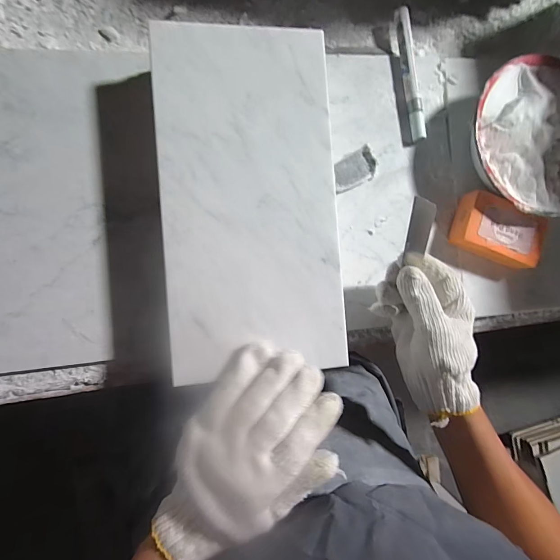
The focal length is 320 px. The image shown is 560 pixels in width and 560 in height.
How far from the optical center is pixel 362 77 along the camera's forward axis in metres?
0.36

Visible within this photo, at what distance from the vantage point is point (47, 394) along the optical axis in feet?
1.04

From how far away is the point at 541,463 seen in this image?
107.6 centimetres

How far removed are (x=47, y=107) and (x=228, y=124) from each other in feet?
0.61

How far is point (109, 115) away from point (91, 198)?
0.09m

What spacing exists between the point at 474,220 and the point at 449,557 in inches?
11.66

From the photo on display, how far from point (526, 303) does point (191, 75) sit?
0.44m

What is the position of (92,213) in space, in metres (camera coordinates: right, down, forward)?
(-0.183, -0.065, 0.313)

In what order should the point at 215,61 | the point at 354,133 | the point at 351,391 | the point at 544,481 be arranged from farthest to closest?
the point at 544,481, the point at 351,391, the point at 354,133, the point at 215,61

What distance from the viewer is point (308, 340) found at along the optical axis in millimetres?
280

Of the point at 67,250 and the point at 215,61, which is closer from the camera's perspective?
the point at 215,61

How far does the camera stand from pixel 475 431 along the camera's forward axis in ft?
0.93

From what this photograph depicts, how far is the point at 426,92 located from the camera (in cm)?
37.2

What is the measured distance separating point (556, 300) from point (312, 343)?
0.34 meters

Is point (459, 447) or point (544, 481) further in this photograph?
point (544, 481)

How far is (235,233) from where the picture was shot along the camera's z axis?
0.27 m

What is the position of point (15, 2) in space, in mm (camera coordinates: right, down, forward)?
(-263, -276, 318)

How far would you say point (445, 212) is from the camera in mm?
371

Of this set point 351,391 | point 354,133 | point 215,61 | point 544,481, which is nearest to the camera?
point 215,61

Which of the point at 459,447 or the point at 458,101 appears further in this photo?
the point at 458,101

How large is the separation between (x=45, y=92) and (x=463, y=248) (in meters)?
0.46

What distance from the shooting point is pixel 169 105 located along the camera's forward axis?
26.8 cm

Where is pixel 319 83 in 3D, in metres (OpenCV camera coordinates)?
(0.036, -0.178, 0.289)
